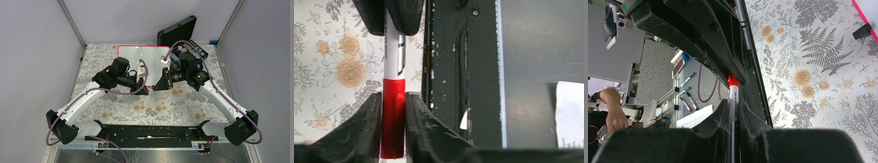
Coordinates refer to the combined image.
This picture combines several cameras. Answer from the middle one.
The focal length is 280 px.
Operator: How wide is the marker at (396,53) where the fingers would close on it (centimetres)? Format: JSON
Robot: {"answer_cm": 1.0}
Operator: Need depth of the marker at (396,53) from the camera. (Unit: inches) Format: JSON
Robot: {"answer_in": 5.0}
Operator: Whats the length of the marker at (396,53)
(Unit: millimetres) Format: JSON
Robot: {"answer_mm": 59}
